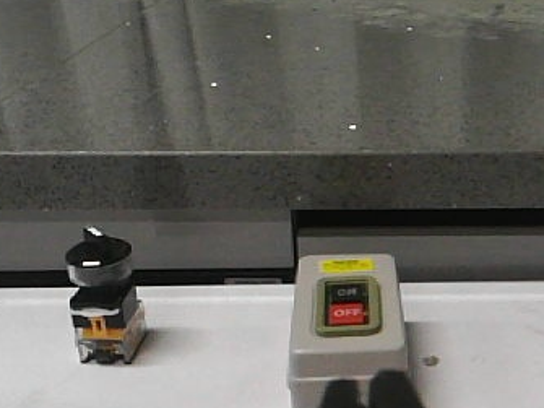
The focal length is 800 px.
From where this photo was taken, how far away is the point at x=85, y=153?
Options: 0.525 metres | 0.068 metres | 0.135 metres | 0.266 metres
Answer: 0.525 metres
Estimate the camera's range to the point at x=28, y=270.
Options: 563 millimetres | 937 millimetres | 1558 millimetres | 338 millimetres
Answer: 563 millimetres
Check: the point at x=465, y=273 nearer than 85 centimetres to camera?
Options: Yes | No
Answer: Yes
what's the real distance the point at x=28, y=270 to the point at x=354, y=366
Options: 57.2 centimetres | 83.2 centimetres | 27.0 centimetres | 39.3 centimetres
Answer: 27.0 centimetres
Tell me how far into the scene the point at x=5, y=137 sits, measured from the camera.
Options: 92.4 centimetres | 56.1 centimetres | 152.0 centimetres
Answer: 56.1 centimetres
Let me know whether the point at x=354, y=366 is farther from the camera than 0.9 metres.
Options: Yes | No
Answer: No
